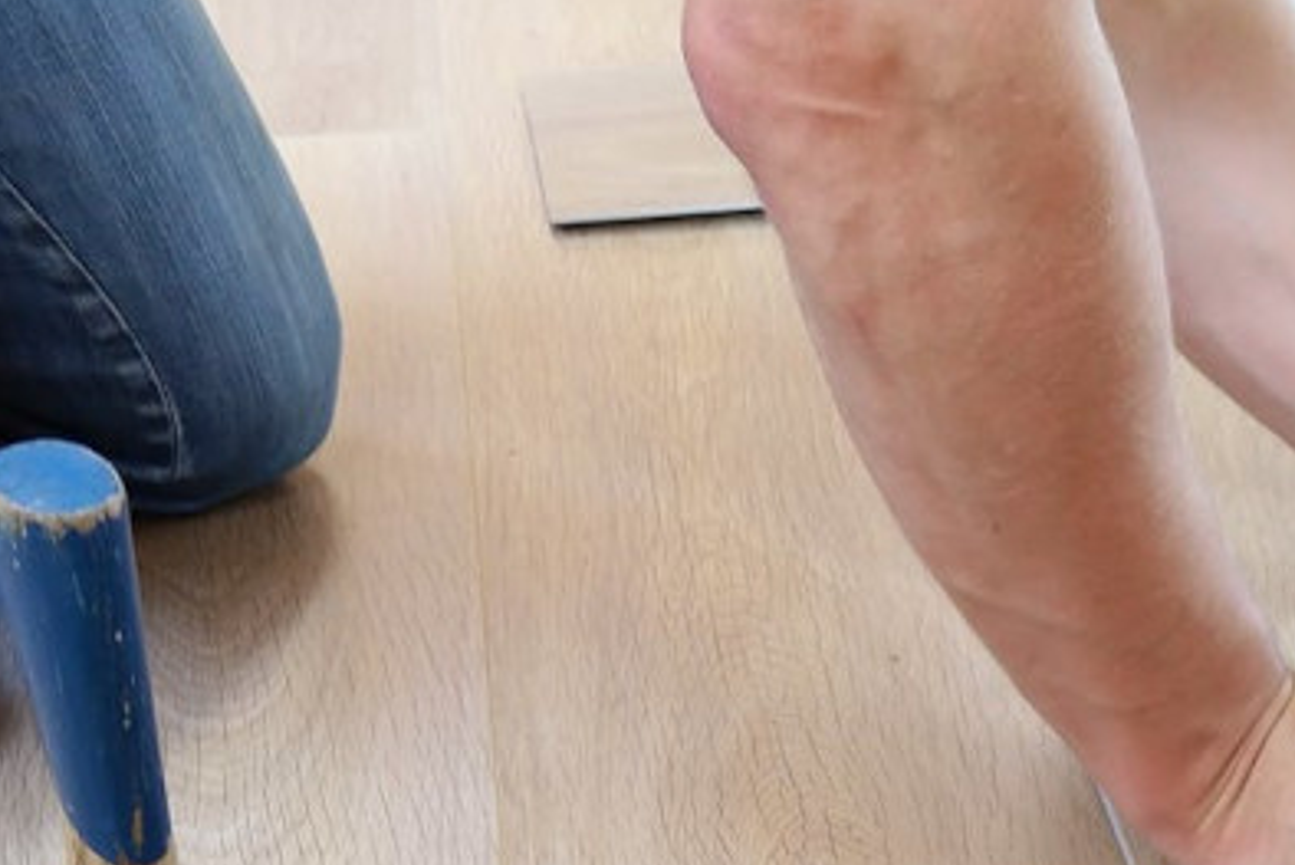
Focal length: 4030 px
Operator: So how far away from us is the blue rubber grip located at column 80, row 639 in this picture?
Options: 804 millimetres | 415 millimetres
Robot: 804 millimetres
Operator: Estimate the distance between the camera and the point at column 1270, row 64.
Options: 1870 millimetres | 1165 millimetres | 726 millimetres | 452 millimetres
Robot: 1165 millimetres
Operator: The point at column 754, row 833 or the point at column 948, row 50, farther from camera?
Options: the point at column 754, row 833 | the point at column 948, row 50
Robot: the point at column 754, row 833
Operator: How far away from the viewer does the point at column 612, row 656 sit?
Options: 1238 millimetres | 772 millimetres
Robot: 1238 millimetres
